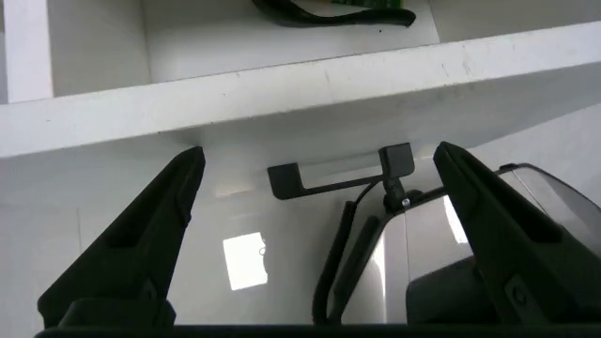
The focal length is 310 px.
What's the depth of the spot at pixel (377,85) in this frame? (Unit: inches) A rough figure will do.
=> 4
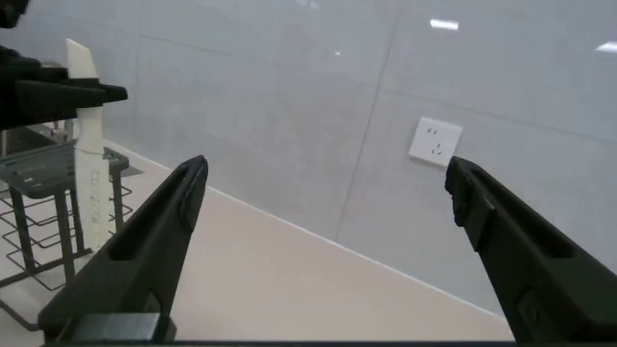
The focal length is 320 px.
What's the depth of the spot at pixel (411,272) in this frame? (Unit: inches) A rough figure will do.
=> 29
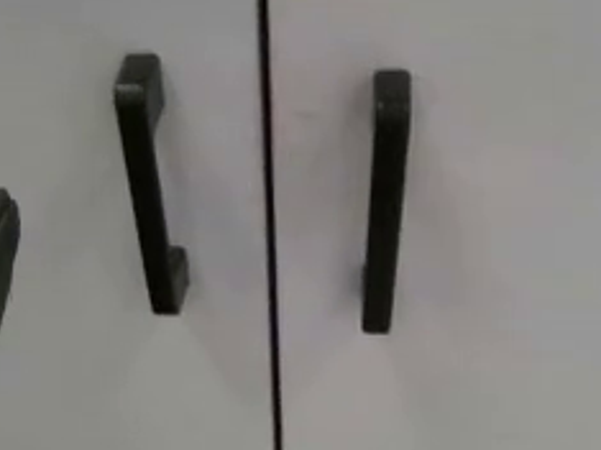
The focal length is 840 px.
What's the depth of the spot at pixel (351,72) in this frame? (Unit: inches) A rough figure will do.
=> 10
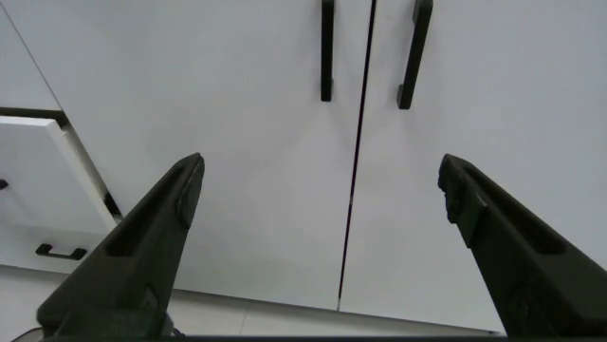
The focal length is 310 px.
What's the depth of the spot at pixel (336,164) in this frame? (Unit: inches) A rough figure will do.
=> 15
